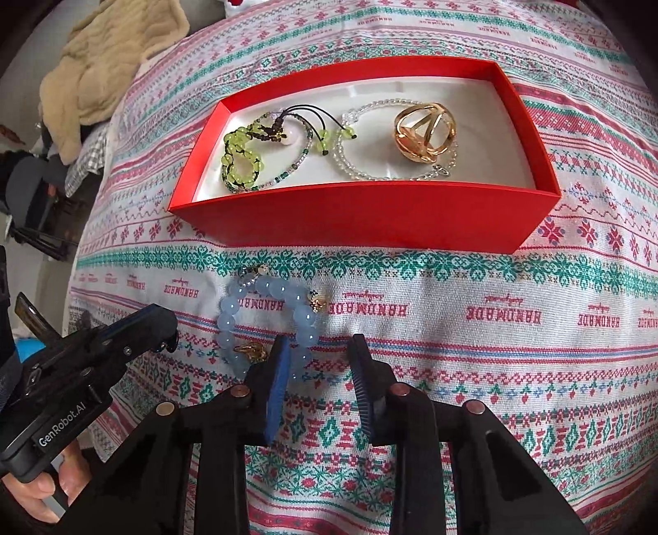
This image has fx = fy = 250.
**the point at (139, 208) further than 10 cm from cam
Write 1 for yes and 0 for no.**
1

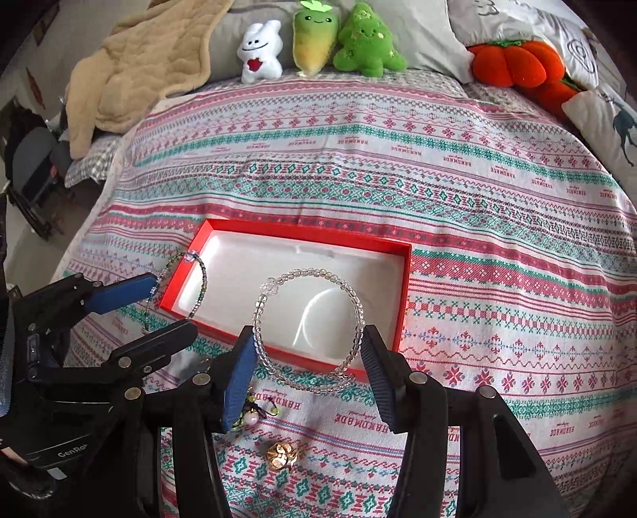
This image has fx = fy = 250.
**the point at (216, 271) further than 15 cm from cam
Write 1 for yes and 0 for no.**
1

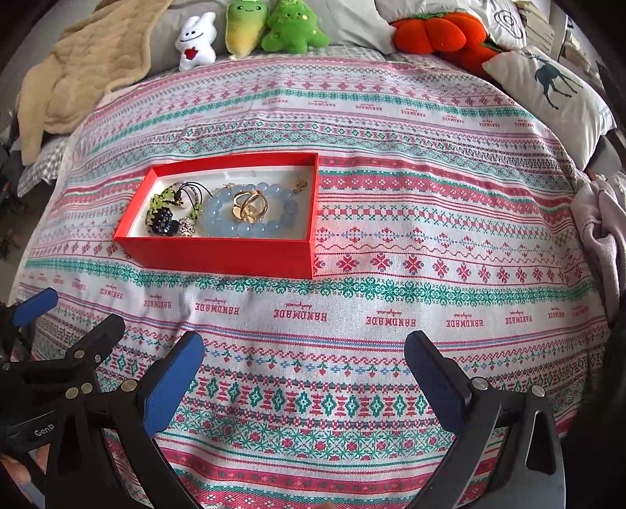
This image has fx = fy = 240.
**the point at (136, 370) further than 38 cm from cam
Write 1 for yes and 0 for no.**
0

